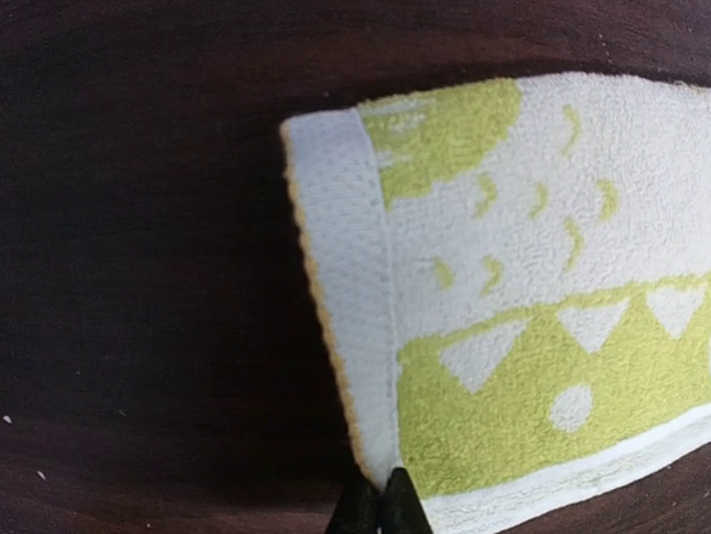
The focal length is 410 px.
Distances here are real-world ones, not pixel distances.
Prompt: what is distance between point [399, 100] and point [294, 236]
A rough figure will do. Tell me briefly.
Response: Just about 0.04 m.

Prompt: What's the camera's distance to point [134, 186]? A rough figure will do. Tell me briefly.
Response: Close to 0.09 m.

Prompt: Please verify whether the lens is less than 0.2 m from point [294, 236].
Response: yes

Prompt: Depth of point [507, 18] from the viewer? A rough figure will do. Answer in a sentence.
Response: The depth is 0.08 m.

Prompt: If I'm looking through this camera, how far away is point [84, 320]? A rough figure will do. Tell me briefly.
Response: Close to 0.09 m.

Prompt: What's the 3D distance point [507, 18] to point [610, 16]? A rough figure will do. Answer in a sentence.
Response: That's roughly 0.03 m.

